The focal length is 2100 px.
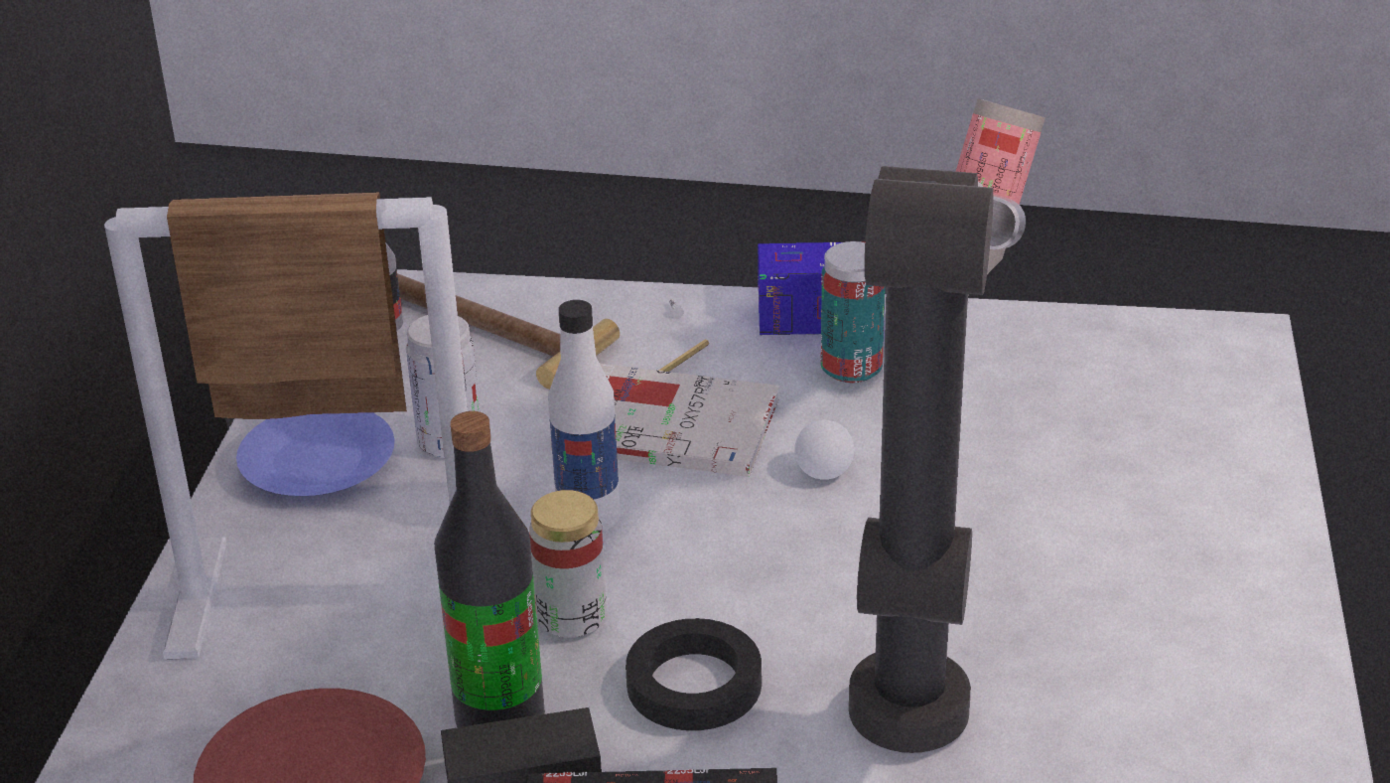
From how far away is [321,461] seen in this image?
207.5 cm

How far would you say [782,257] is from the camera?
2.238 metres

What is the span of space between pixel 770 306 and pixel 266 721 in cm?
74.3

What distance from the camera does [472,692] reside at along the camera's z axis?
5.627 feet

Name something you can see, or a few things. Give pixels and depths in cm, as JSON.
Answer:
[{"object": "box", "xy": [521, 748], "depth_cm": 168.9}, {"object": "bottle", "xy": [584, 416], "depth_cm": 190.0}]

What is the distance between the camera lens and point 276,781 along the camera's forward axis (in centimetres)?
171.0

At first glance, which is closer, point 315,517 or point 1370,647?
point 315,517

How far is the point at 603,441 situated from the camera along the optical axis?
1.924 meters

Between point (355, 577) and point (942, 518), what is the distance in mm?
596

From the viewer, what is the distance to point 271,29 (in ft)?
14.780

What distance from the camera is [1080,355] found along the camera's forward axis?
7.237ft

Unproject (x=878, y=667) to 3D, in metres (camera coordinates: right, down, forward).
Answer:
(0.150, 0.226, 1.723)

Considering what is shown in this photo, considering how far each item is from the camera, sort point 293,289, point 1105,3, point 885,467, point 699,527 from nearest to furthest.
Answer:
point 885,467 → point 293,289 → point 699,527 → point 1105,3

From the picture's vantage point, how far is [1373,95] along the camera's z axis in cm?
410.4

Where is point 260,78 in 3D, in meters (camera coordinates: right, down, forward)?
(-0.945, -0.679, 4.580)

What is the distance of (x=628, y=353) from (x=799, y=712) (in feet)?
1.897

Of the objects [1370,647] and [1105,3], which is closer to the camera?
[1370,647]

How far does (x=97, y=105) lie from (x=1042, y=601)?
3.481 feet
